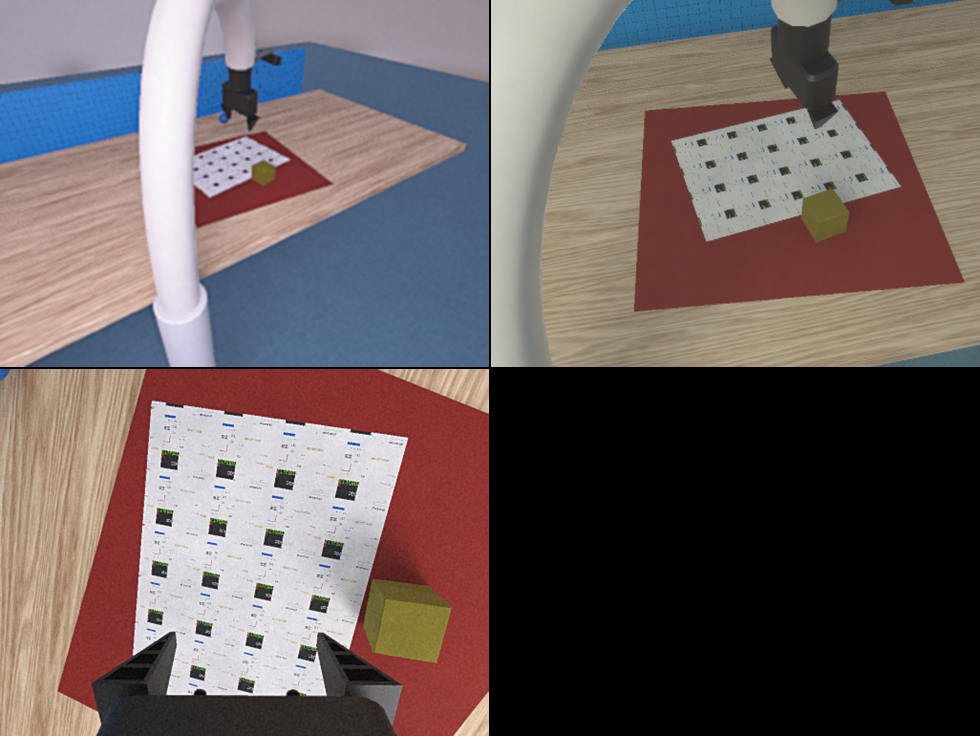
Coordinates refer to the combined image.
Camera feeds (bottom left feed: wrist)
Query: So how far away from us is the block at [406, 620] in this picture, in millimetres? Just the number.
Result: 234
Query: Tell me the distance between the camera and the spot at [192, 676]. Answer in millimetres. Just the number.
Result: 332
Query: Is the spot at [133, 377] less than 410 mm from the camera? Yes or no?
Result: yes
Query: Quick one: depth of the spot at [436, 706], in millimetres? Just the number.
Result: 293
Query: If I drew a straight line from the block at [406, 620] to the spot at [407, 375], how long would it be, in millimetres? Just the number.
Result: 180
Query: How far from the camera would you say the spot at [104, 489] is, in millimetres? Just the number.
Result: 301
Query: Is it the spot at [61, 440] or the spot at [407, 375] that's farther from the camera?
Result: spot at [61, 440]
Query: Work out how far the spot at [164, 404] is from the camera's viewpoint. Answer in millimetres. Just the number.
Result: 272
